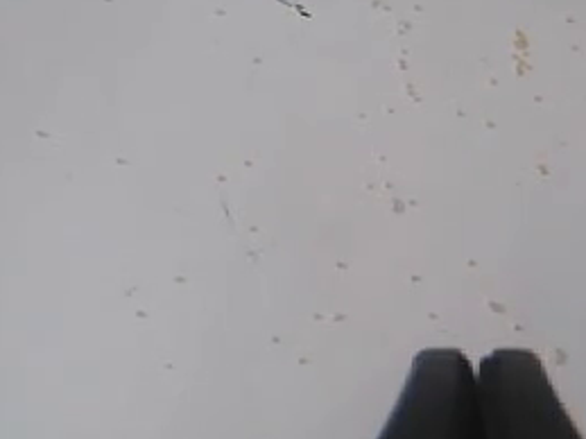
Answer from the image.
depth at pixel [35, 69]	354 millimetres
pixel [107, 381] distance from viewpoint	328 millimetres
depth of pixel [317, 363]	322 millimetres
